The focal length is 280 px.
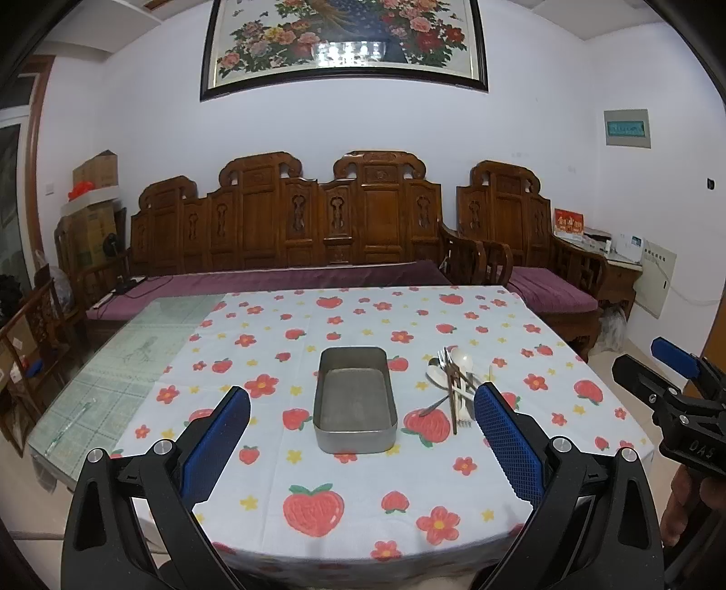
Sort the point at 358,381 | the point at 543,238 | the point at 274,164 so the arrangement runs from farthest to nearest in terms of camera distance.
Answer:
the point at 543,238
the point at 274,164
the point at 358,381

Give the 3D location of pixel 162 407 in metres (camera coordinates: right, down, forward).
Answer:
(-0.398, 0.196, 0.425)

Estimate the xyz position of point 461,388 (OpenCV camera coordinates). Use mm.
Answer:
(183, 148, 480)

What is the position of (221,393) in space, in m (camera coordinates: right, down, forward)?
(-0.276, 0.167, 0.481)

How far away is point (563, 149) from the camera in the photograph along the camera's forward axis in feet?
4.419

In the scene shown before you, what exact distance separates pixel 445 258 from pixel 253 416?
124.8 centimetres

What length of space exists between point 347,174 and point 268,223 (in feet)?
1.725

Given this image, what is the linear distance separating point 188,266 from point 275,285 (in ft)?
2.438

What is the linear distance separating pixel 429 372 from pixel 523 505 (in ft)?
1.044

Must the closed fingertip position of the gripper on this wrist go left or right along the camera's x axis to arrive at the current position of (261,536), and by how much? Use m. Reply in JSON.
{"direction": "left", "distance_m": 0.125}

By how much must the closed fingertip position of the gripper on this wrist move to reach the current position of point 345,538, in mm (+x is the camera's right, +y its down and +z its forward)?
(-21, 243, 123)

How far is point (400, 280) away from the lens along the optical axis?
131.4 cm

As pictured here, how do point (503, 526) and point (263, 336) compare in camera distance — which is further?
point (263, 336)

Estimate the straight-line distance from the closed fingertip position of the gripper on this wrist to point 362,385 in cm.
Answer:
39.8

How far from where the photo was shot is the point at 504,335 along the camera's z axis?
66.3 cm

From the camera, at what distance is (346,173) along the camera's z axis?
4.771 feet

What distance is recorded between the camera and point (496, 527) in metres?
0.245

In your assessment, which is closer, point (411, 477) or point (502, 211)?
point (411, 477)

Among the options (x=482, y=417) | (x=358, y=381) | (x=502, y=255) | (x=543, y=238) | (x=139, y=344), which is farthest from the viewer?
(x=543, y=238)

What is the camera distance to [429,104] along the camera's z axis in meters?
1.292

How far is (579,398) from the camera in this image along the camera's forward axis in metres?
0.428

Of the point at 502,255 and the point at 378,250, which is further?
the point at 378,250

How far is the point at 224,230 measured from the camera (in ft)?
4.873

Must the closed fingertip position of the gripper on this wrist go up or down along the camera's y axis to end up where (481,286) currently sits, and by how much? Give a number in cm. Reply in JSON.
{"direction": "up", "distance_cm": 11.6}

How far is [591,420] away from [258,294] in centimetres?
99.6

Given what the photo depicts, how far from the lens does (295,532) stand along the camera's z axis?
257 millimetres

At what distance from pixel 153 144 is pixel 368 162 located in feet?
5.000
